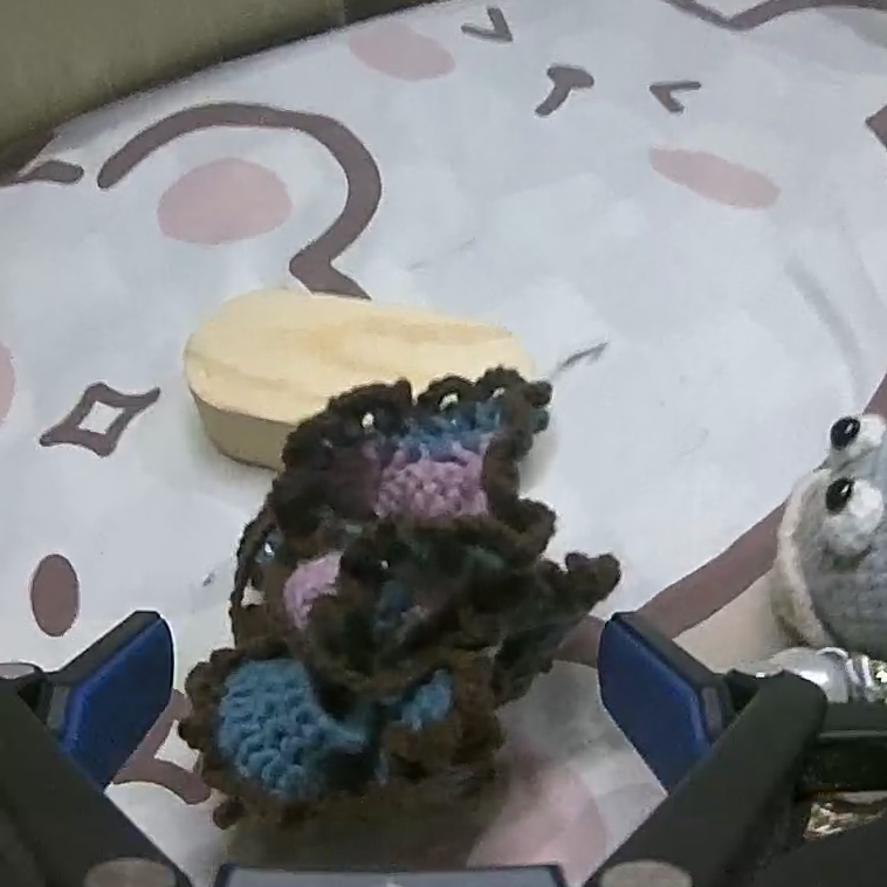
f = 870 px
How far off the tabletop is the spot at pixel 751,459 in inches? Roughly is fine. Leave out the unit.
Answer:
0
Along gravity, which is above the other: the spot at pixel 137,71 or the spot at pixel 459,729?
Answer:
spot at pixel 459,729
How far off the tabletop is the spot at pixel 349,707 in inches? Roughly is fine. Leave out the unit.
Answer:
2
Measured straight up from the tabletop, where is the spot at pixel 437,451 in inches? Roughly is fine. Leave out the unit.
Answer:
3
